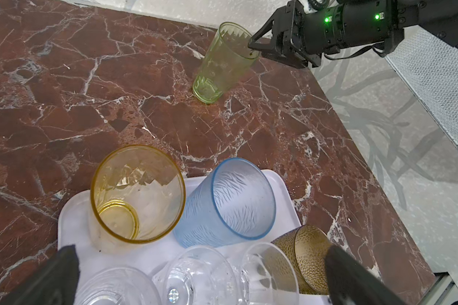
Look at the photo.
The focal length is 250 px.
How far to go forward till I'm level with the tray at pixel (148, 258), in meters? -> Roughly 0.150 meters ahead of the tips.
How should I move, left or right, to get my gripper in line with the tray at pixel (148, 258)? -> Left.
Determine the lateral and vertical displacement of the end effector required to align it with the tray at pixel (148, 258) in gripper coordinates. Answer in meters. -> Go 0.070 meters to the left and 0.204 meters down.
